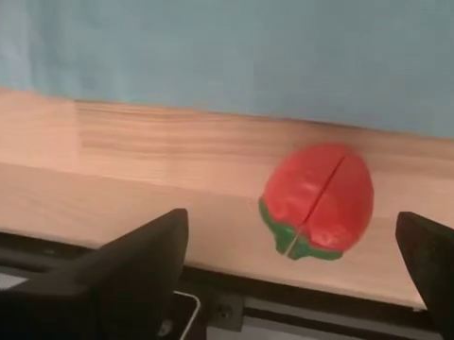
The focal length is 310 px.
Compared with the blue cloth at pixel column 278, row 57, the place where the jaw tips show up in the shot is lower.
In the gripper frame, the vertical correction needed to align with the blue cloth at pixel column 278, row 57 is 0.05 metres up.
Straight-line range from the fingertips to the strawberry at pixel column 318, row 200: 0.01 metres.
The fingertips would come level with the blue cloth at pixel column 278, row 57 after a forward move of 0.04 metres.
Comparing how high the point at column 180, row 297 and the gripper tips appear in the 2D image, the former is lower.
